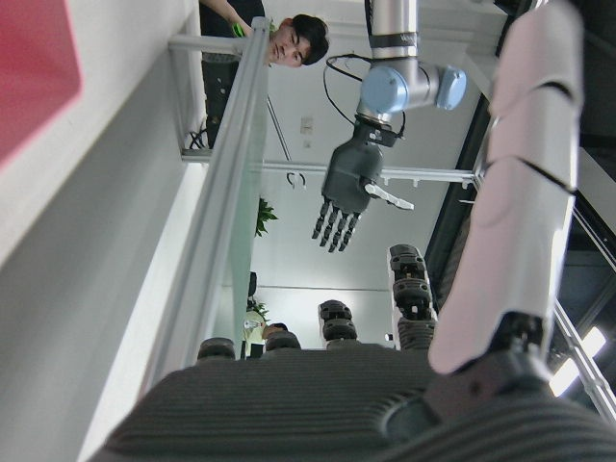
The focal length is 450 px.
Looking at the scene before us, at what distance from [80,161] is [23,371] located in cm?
24.9

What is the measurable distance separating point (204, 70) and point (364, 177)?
0.467m

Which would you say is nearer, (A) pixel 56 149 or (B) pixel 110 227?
(A) pixel 56 149

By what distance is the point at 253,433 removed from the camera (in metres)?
0.076

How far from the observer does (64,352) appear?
20.84 inches

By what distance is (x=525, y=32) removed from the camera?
10.6cm

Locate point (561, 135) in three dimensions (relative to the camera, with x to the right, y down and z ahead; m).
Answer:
(0.050, -0.020, 0.089)

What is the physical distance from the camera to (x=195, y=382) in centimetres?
9.1

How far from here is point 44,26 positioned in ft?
0.934

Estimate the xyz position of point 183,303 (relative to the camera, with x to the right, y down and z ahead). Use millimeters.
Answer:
(-107, 59, 379)

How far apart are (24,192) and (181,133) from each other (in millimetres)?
676

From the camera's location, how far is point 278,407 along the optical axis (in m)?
0.083

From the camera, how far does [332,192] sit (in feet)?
3.032

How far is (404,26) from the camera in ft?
2.298

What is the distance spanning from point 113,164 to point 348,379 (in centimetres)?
64.6

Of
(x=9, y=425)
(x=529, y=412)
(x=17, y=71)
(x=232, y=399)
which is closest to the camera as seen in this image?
(x=529, y=412)

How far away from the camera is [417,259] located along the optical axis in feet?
0.735

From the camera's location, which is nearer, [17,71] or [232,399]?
[232,399]

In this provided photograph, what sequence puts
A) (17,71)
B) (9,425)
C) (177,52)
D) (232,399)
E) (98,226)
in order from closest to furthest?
(232,399), (17,71), (9,425), (98,226), (177,52)

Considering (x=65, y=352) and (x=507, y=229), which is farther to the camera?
(x=65, y=352)

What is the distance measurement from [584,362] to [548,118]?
1.232m

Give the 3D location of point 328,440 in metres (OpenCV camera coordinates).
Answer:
(0.003, 0.034, 0.074)
